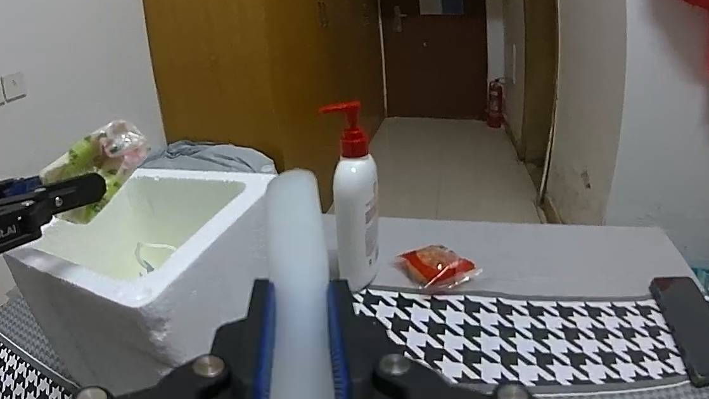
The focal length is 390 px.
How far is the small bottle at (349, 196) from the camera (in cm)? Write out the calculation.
Physical size ≈ 4.5 cm
Edges: (333, 198), (377, 193)
Size in pixels = √((377 - 333)² + (198 - 193)²) = 44 px
Depth = focal length · physical size / size in pixels = 390 · 4.5 / 44 = 39.9 cm
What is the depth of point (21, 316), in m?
0.41
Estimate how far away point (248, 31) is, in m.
1.39
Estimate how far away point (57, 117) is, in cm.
116.5
